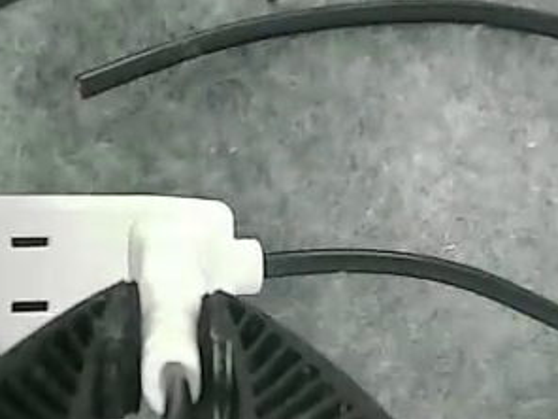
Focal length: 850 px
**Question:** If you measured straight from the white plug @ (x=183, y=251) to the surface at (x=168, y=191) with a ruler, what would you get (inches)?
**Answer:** About 1.5 in

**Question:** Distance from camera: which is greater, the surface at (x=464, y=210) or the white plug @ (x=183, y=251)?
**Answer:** The surface at (x=464, y=210)

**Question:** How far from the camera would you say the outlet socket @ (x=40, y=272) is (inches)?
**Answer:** About 6.3 in

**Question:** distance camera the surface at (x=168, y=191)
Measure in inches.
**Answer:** About 7.1 in

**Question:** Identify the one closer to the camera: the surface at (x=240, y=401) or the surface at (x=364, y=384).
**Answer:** The surface at (x=240, y=401)

